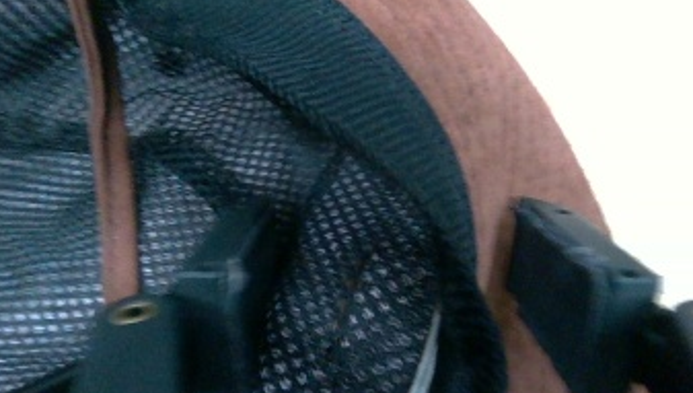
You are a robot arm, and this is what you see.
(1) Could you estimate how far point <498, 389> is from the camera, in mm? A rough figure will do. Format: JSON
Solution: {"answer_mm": 92}
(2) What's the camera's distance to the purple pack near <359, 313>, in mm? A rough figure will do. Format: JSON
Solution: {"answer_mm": null}
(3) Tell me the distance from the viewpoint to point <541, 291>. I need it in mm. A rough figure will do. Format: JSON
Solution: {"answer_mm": 86}
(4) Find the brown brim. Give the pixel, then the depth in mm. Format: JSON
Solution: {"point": [519, 149], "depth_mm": 105}
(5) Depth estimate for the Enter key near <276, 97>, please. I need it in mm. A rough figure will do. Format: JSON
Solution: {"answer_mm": null}
